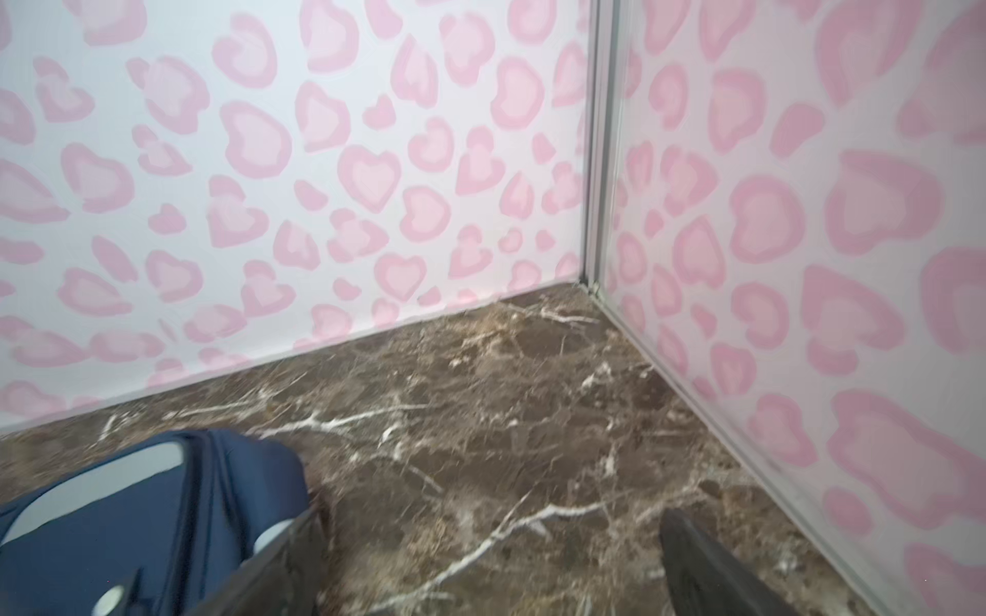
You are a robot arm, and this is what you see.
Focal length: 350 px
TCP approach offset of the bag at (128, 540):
0.09 meters
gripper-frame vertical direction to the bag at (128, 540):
down
